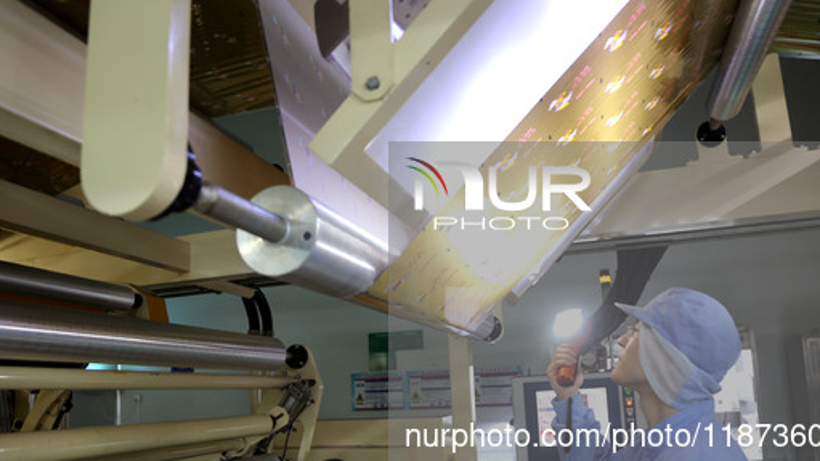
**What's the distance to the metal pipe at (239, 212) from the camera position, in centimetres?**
105.1 cm.

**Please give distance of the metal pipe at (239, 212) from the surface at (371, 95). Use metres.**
0.356 m.

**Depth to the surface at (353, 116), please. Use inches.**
48.9 in.

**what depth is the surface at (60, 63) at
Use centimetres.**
123.7 cm.

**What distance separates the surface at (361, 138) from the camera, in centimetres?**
125.1 cm.

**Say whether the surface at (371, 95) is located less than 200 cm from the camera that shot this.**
Yes.

